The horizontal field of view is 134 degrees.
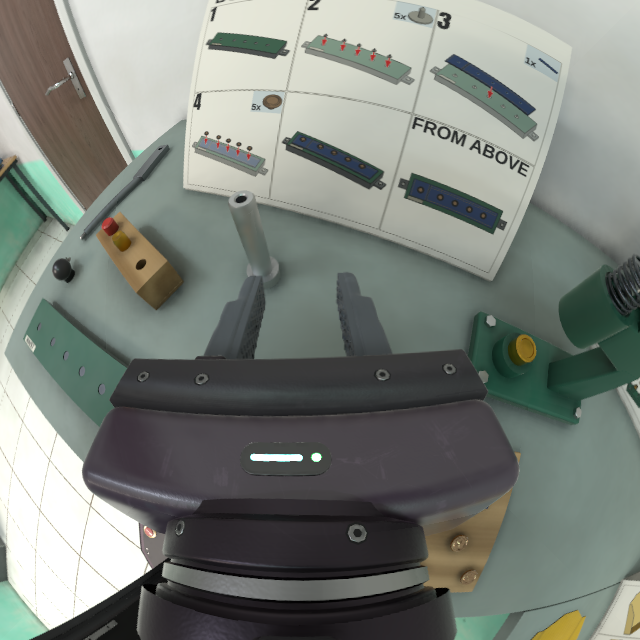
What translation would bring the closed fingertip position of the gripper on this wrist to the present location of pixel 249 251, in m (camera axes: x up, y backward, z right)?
(0.038, -0.054, -0.047)

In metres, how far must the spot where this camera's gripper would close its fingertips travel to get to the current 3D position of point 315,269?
0.116

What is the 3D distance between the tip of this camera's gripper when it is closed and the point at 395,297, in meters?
0.132

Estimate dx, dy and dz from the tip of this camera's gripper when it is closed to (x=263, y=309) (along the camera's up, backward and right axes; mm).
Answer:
(-13, 8, -21)

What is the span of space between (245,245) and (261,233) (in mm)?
17

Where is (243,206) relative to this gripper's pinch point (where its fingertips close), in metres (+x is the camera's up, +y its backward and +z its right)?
(0.058, -0.008, -0.040)

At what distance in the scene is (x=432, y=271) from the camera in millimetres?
275

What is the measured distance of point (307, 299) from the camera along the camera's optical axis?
0.855ft

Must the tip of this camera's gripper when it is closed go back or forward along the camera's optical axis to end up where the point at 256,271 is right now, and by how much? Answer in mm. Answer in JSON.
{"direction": "forward", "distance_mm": 83}

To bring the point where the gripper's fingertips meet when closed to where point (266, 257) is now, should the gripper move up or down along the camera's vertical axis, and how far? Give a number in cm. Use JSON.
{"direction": "up", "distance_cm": 3.6}

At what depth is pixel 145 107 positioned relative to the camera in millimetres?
417

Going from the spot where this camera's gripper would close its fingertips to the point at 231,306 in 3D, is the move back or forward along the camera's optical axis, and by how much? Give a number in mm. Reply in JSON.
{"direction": "back", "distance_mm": 36}

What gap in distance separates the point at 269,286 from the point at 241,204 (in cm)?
10.2

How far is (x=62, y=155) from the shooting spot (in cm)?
65.0

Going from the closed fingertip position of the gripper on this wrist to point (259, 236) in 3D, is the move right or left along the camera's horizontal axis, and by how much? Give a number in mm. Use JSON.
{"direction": "left", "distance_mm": 36}

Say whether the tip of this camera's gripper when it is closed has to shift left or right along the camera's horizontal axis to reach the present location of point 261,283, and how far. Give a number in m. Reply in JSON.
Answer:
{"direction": "left", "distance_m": 0.022}

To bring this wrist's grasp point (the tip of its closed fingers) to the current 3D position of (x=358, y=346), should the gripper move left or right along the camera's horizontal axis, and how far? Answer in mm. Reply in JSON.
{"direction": "right", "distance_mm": 26}

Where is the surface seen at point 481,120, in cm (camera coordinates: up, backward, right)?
(19.0, -17.9, 15.4)

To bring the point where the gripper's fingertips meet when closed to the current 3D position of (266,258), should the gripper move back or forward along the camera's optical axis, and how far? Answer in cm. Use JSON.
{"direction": "forward", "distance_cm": 7.1}

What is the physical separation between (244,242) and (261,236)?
0.014m
